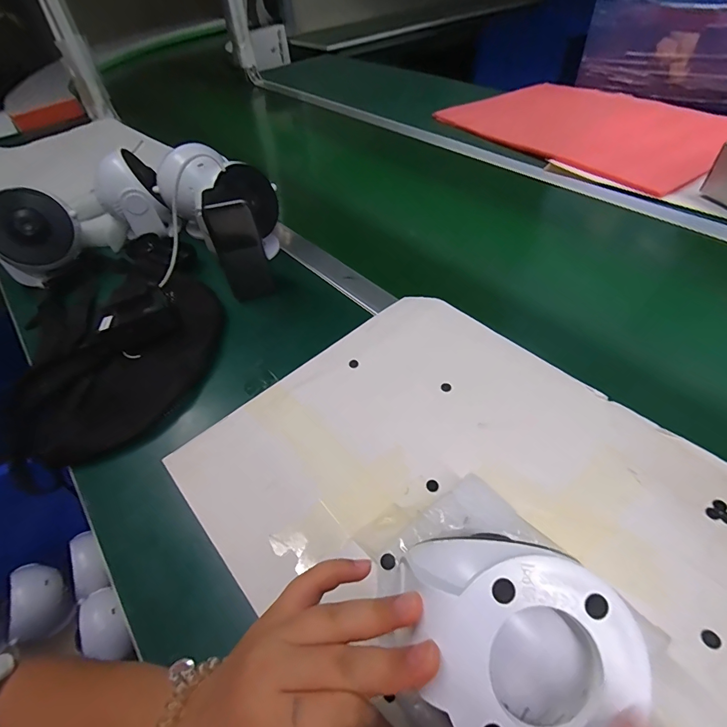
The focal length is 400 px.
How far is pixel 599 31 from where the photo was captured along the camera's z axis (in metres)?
0.926

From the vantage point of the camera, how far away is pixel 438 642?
17.1 centimetres

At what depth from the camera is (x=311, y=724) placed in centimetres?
15.8

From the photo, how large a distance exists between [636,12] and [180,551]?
50.49 inches

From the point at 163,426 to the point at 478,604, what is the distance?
0.347 m

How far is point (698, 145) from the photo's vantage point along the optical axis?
0.776 meters

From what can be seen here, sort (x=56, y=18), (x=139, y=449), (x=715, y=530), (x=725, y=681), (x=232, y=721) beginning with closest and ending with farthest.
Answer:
(x=232, y=721) → (x=725, y=681) → (x=715, y=530) → (x=139, y=449) → (x=56, y=18)

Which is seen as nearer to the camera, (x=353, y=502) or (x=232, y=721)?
(x=232, y=721)

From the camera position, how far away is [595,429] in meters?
0.360

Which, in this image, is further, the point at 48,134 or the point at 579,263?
the point at 579,263

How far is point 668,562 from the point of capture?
0.955 feet

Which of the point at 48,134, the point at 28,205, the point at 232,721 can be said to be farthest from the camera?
the point at 48,134

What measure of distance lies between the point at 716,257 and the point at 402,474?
3.887 feet

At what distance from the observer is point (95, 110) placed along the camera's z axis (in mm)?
1067

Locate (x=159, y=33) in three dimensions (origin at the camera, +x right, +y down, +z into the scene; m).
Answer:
(-0.828, -1.341, 1.643)

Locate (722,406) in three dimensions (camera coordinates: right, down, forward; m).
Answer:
(1.038, 0.124, 1.168)

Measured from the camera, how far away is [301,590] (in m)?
0.216

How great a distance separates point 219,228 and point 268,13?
209.0 cm

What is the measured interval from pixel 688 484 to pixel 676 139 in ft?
2.647

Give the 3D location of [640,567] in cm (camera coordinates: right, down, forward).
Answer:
(19.9, 14.6, 29.0)

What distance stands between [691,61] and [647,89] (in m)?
0.079

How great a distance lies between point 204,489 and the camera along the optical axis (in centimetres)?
36.0

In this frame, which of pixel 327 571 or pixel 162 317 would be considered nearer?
pixel 327 571
